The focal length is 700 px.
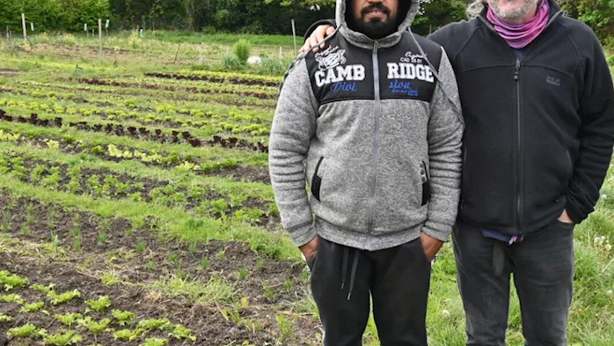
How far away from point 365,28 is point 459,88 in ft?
1.41

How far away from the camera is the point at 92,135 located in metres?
10.9

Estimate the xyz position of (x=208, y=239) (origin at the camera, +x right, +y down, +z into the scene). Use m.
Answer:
(-0.85, 0.59, 6.13)

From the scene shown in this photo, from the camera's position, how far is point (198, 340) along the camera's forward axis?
165 inches

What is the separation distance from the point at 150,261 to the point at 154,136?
5506mm

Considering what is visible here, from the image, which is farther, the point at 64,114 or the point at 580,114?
the point at 64,114

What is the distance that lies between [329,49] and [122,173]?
20.8 ft

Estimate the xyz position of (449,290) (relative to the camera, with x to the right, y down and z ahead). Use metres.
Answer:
(1.03, 0.85, 4.98)

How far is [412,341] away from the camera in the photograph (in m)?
2.85

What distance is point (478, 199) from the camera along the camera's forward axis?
8.72ft

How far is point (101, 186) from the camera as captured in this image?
794 centimetres

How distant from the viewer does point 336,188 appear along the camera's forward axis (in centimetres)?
267

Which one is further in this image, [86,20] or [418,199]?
[86,20]

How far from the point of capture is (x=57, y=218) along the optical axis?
679 centimetres

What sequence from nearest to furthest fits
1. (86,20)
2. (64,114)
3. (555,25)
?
(555,25), (64,114), (86,20)

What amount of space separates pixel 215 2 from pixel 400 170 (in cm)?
4452

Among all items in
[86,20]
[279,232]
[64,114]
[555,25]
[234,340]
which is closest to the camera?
[555,25]

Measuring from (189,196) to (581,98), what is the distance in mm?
5525

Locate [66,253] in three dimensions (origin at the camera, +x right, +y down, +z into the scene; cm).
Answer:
(-199, 67, 590)

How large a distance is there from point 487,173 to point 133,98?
1359 cm

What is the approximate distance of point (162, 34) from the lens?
4158 cm

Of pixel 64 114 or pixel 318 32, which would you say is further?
pixel 64 114

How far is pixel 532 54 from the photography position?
2.55m
